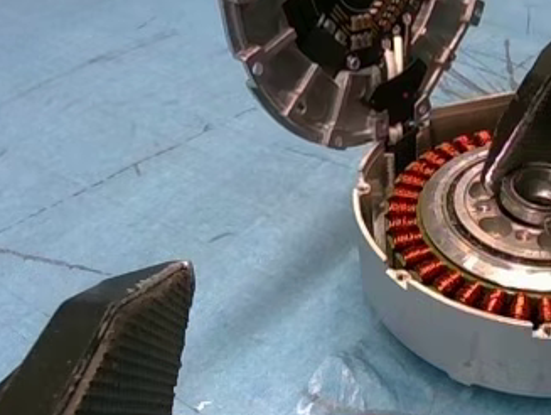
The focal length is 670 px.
**Q: distance between the surface at column 518, row 39 and the surface at column 540, row 267 (cm)?**
roughly 17.6 cm

**If I'm looking through this camera, how far away is the surface at column 265, row 203 (cm)?**
roughly 22.2 cm

**Seen from the camera, which is farther off, the surface at column 477, row 100 or the surface at column 540, row 267?**
the surface at column 477, row 100

